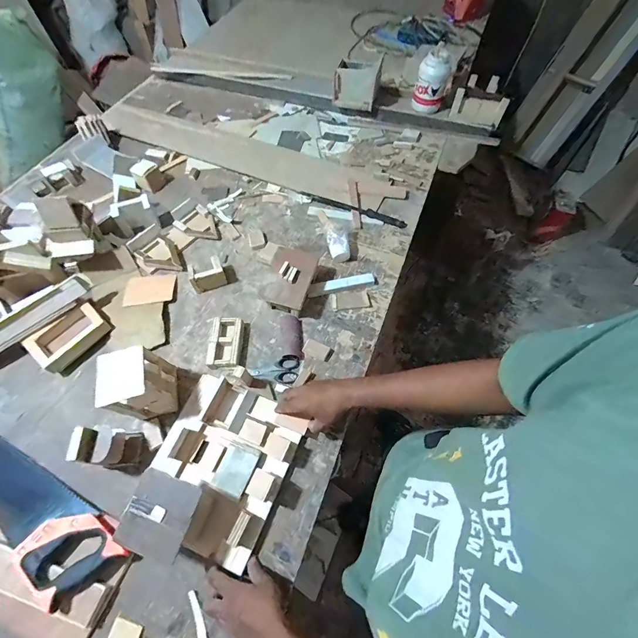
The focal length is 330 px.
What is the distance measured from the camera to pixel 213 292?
0.832 metres

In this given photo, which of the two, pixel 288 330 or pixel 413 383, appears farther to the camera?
pixel 288 330

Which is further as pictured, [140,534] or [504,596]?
[140,534]

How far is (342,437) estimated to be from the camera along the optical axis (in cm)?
66.2

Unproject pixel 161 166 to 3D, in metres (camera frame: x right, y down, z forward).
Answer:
(-0.496, -0.481, 1.045)

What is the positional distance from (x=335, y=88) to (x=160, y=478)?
1258mm

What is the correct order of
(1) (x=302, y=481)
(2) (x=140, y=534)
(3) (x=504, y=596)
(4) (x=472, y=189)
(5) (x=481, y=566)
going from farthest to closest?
(4) (x=472, y=189), (1) (x=302, y=481), (2) (x=140, y=534), (5) (x=481, y=566), (3) (x=504, y=596)

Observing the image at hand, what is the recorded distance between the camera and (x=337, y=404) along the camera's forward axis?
1.844ft

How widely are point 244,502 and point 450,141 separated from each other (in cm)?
115.4

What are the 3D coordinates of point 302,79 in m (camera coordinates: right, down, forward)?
(-0.066, -0.942, 1.305)

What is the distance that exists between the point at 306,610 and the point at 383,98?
177.8cm

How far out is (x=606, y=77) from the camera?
67.19 inches

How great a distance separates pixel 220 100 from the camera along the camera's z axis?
4.257 feet

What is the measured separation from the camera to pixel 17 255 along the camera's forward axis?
73.1cm

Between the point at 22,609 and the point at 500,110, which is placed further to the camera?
the point at 500,110

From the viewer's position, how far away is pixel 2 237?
35.14 inches

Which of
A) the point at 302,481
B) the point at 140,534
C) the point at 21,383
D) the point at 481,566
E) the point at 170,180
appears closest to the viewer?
the point at 481,566

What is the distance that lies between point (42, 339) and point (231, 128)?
87.7 cm

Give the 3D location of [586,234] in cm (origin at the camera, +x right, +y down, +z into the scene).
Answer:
(154.3, -48.5, 191.4)

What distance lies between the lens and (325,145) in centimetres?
112.9

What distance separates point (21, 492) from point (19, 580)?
0.488ft

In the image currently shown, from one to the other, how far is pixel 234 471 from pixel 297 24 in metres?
1.585

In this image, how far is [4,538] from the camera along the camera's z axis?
0.563m
